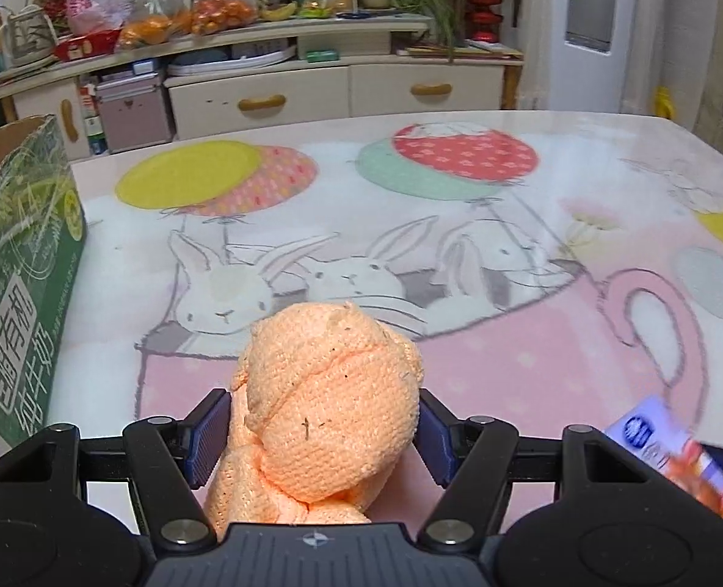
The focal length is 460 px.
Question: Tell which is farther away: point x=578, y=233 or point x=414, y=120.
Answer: Point x=414, y=120

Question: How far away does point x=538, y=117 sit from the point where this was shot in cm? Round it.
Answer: About 50 cm

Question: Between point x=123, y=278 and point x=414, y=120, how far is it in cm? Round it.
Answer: About 34 cm

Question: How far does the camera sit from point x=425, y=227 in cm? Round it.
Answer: About 29 cm

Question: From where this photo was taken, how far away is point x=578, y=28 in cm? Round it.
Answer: About 124 cm

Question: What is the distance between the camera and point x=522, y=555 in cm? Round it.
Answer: About 5 cm

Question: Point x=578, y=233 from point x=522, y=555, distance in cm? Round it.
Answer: About 27 cm

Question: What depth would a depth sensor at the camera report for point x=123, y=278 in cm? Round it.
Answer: About 26 cm

